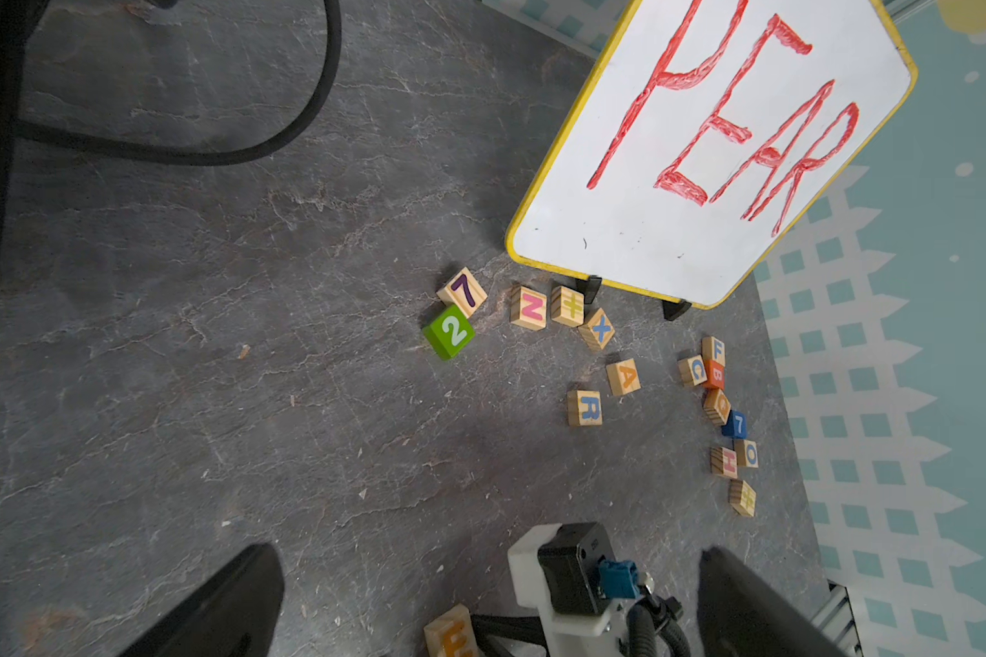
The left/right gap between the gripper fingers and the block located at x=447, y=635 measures 24 mm left.
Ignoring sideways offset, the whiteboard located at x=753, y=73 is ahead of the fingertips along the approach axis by 317 mm.
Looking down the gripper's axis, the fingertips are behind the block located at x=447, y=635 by 104 mm.
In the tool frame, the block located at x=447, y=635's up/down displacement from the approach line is 207 mm down.
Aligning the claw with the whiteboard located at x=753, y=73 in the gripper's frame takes 207 mm right and 101 mm up.
